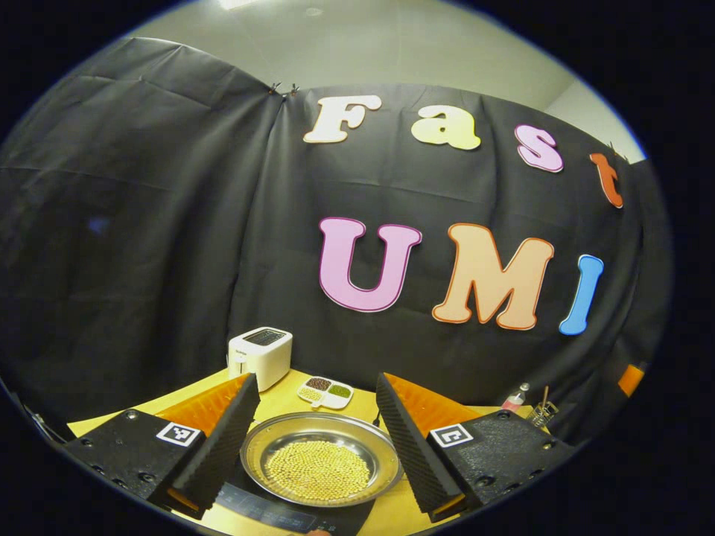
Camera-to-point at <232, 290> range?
31.7 inches

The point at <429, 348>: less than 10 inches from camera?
nope

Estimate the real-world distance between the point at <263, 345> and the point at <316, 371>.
10.2 inches

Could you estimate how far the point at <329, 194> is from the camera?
29.9 inches

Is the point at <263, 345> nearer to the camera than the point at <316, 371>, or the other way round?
the point at <263, 345>

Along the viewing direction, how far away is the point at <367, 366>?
27.5 inches

